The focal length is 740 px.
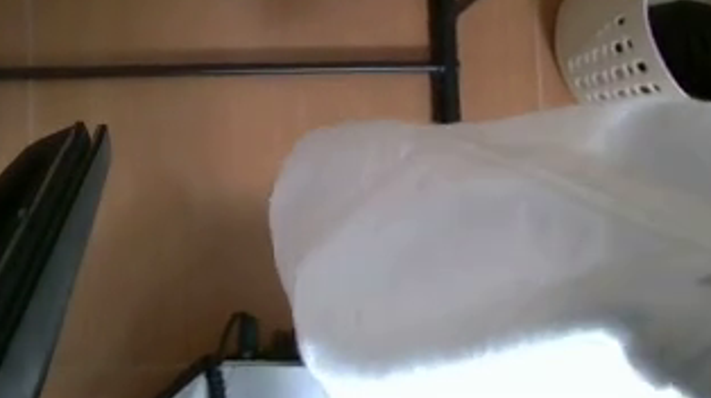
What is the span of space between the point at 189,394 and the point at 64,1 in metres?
0.649

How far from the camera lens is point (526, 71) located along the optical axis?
1259 mm

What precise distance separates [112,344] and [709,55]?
0.979 m

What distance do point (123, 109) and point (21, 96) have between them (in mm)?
155

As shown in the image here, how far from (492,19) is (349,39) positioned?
24.9 cm

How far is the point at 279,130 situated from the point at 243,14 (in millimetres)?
196

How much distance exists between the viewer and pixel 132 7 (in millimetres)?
1146

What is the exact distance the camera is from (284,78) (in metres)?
1.187

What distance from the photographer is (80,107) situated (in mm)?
1124

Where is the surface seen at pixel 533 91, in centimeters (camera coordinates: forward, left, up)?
(125.9, -29.9, 18.4)

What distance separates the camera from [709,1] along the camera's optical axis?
130.2 cm

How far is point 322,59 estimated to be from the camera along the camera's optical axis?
3.925ft

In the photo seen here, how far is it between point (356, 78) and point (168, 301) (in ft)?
1.531

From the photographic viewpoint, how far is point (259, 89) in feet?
3.866

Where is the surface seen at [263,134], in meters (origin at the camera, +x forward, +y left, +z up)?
(1.177, 0.147, 0.105)

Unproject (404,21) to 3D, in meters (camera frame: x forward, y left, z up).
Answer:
(1.224, -0.080, 0.297)

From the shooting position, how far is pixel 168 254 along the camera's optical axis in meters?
1.141

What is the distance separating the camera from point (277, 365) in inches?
36.09
